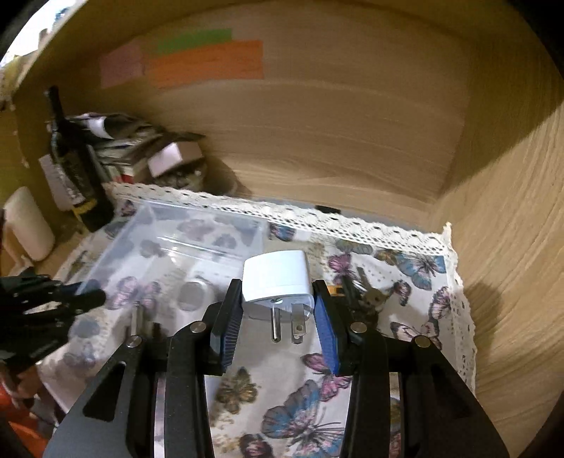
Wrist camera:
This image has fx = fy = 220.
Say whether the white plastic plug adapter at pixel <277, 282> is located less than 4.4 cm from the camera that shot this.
No.

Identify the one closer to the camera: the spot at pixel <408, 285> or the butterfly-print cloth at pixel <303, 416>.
butterfly-print cloth at pixel <303, 416>

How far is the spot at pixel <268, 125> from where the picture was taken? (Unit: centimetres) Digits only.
31

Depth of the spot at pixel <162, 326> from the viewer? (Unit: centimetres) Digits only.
20

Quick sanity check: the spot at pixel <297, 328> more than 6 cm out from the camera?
Yes.

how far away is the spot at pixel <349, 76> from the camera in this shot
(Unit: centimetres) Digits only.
22

